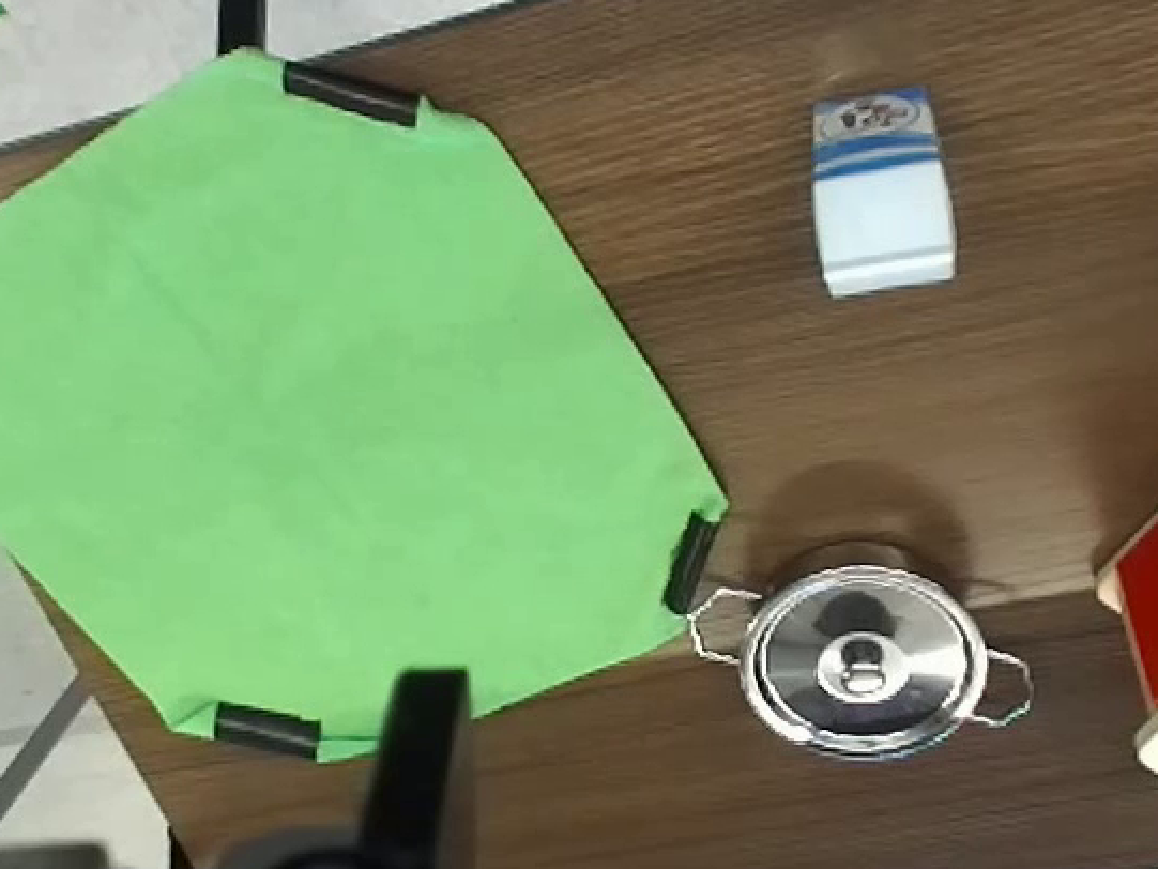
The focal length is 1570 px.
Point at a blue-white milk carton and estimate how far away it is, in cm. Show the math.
Location: (880, 191)
Edge pixels: (811, 202), (946, 181)
Size in the image = √((946 − 811)² + (202 − 181)²) = 137 px
Actual size ≈ 4.2 cm
Distance = focal length × actual size ÷ size in the image = 1570 × 4.2 ÷ 137 = 48.1 cm
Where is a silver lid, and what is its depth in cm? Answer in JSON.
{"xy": [867, 660], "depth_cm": 66.6}
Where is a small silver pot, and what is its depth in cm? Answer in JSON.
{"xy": [715, 628], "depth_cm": 68.5}
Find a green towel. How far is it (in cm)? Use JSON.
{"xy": [311, 418], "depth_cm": 64.3}
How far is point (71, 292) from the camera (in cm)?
61.9
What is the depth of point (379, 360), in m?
0.624
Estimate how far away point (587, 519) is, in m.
0.656
